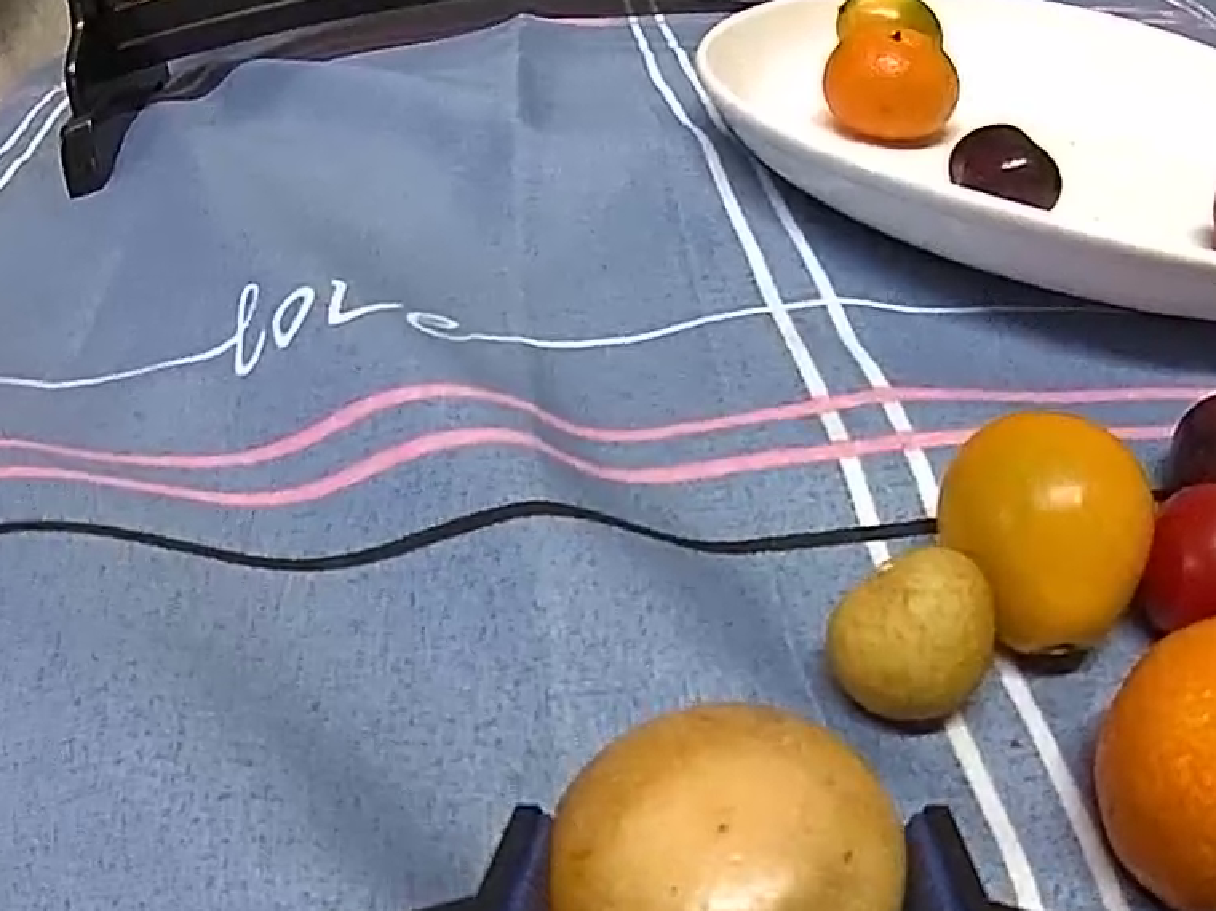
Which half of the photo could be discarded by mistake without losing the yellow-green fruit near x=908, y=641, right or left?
left

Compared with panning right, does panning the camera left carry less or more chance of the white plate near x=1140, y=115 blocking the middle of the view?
less

